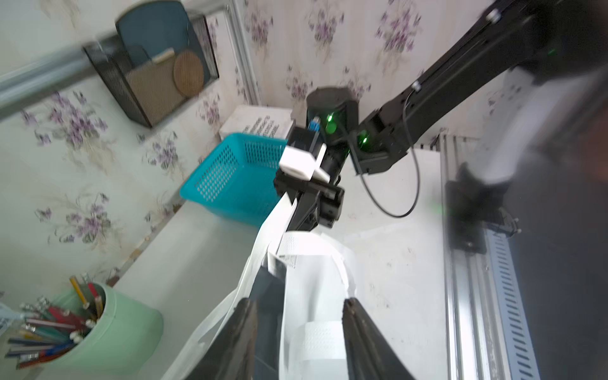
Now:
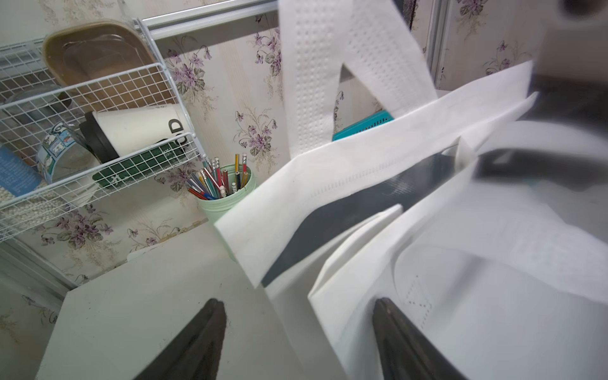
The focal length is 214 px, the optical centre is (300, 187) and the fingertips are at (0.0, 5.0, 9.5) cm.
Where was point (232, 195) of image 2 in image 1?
[92, 332]
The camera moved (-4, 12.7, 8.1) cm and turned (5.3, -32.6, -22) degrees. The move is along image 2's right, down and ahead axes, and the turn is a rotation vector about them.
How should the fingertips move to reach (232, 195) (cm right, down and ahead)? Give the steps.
Same point in image 1: (92, 332)
Lens distortion: small, but non-square pixels can throw off triangulation
Depth ≈ 33.7 cm
Right of the camera = (x − centre x) × depth ÷ focal length = (232 − 300) × 33.7 ÷ 214 = -10.7 cm
Down from the camera = (y − centre y) × depth ÷ focal length = (195 − 187) × 33.7 ÷ 214 = 1.3 cm
From the fingertips = (right, down, depth) − fingertips = (-10.7, 1.3, 33.7) − (0.0, 5.0, 9.5) = (-10.7, -3.7, 24.2) cm
Between the fingers? no
